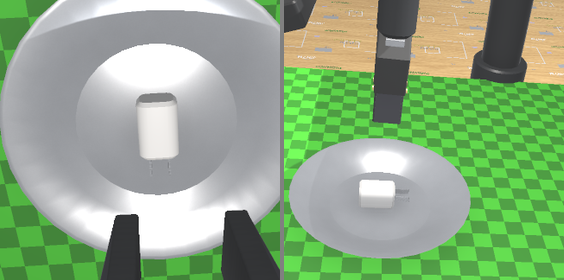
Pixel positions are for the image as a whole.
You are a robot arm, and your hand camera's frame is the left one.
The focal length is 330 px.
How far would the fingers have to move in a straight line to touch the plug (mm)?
About 91 mm

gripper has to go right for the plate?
No

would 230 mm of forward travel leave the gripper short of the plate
No

